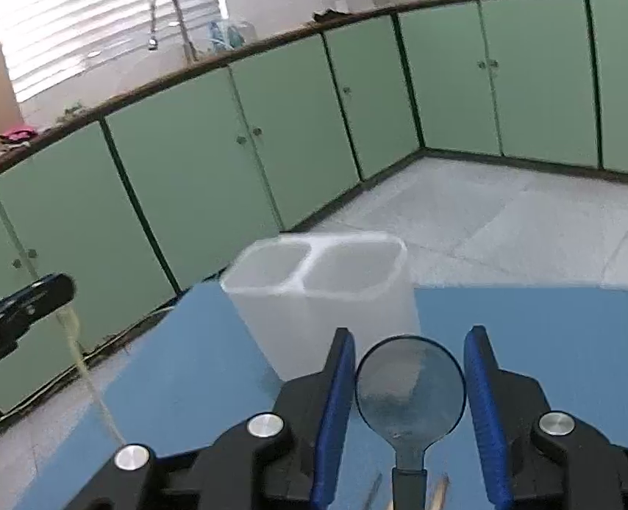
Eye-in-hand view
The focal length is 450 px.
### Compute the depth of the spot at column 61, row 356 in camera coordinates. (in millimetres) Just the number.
1435

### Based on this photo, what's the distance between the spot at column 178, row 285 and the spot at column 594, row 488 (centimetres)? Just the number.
169.7

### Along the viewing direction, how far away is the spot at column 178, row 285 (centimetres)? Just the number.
165.5

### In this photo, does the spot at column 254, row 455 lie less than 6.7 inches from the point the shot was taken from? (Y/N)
Y.

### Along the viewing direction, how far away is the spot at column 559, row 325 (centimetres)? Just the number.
37.2

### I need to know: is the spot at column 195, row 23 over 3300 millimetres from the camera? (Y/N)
N.

